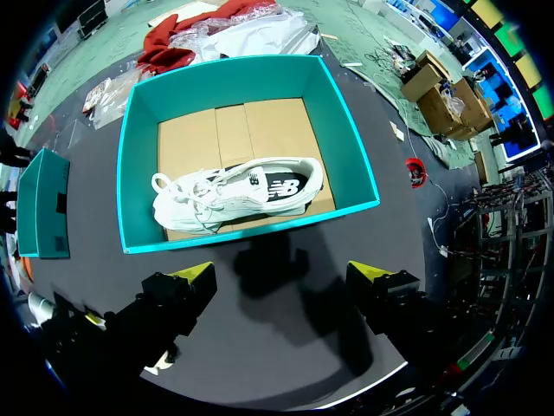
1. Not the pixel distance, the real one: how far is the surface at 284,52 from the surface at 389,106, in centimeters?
120.0
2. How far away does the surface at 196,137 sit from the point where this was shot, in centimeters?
34.6
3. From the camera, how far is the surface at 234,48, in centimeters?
122.2
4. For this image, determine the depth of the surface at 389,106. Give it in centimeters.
149.2
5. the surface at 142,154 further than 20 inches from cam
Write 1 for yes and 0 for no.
0
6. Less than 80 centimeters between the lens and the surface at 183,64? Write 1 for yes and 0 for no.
0
